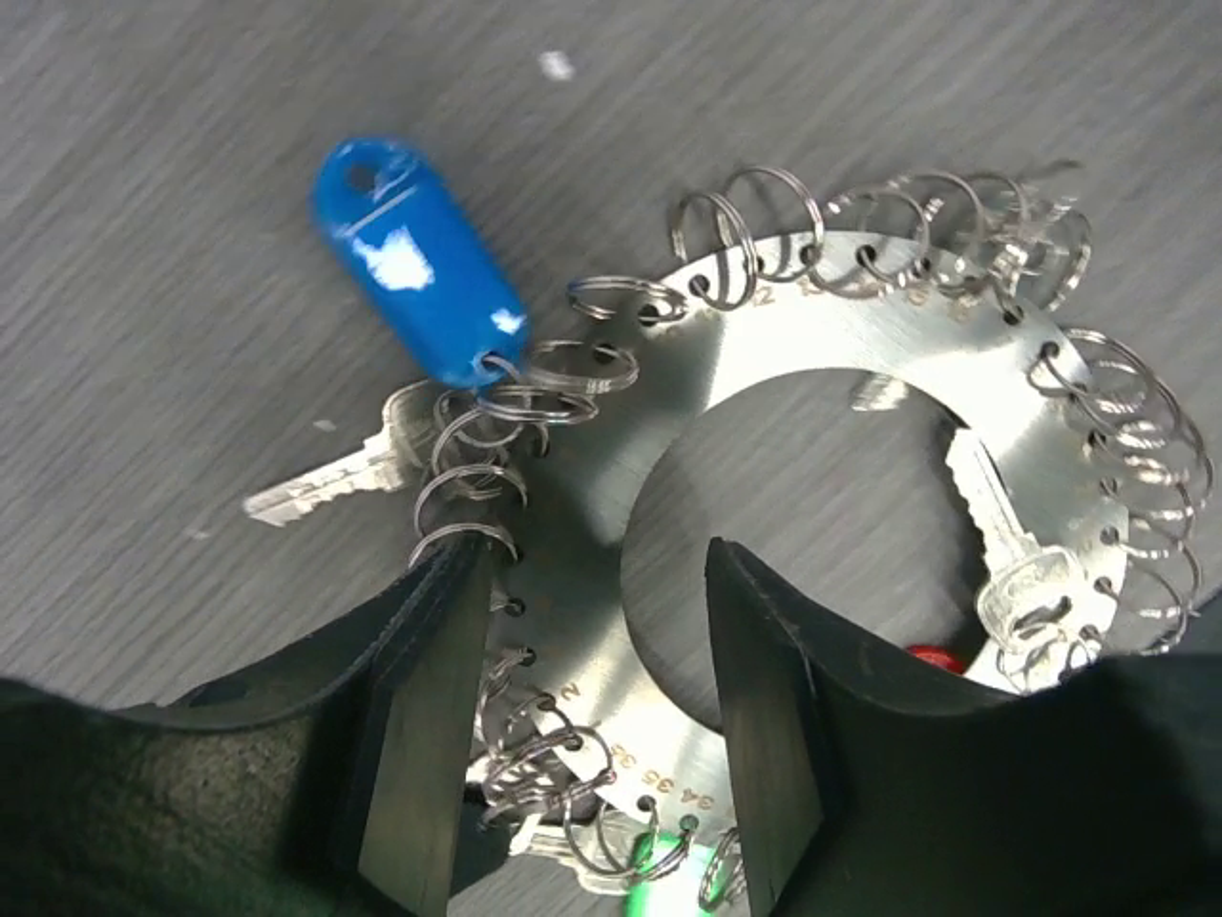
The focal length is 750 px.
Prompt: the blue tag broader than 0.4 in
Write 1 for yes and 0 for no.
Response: 1

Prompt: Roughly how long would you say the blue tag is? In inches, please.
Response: approx. 2.0 in

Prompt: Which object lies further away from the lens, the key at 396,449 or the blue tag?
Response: the key

